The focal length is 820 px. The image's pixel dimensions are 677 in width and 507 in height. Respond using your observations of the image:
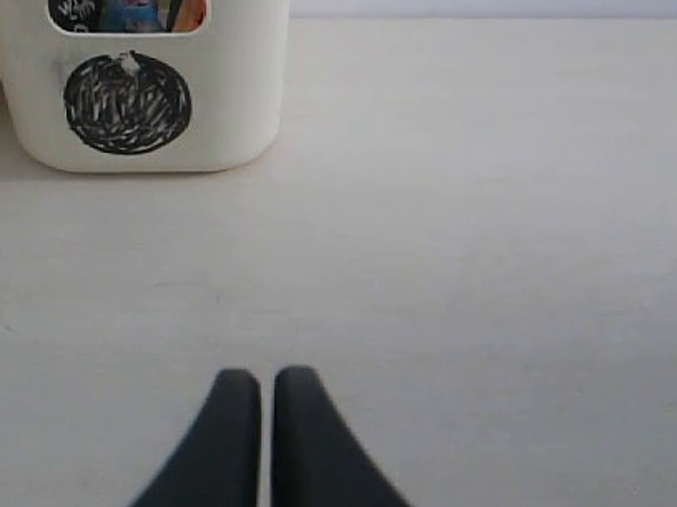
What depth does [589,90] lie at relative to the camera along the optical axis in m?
0.58

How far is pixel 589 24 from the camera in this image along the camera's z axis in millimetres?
668

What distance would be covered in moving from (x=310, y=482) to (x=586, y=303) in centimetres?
34.0

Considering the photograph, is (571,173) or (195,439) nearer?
(195,439)

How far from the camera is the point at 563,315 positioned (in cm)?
39.7

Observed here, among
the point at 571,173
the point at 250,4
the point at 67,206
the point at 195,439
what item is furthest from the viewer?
the point at 571,173

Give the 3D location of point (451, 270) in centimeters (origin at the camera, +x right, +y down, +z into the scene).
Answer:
(5.6, 0.8, 41.8)

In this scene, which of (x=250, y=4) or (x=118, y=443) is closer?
(x=118, y=443)

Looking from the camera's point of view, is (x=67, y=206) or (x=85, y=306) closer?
(x=85, y=306)

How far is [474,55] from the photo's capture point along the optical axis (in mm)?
615

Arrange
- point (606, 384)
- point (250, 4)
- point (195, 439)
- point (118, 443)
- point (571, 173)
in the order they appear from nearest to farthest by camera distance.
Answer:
point (195, 439), point (118, 443), point (606, 384), point (250, 4), point (571, 173)

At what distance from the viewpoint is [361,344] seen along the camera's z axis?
0.37 m

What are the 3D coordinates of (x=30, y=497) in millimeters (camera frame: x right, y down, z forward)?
(-113, 90, 301)

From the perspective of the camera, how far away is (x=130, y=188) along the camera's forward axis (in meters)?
0.46

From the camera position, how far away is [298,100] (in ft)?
1.80

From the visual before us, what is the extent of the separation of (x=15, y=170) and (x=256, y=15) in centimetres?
17.2

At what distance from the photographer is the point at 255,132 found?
469 millimetres

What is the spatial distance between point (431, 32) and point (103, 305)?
1.234 ft

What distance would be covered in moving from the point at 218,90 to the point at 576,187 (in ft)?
0.70

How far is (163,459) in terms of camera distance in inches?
12.51

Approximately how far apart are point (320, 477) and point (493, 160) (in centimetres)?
43.3

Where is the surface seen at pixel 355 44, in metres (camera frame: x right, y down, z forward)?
(0.013, -0.160, 0.621)

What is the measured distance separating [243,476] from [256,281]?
316 millimetres
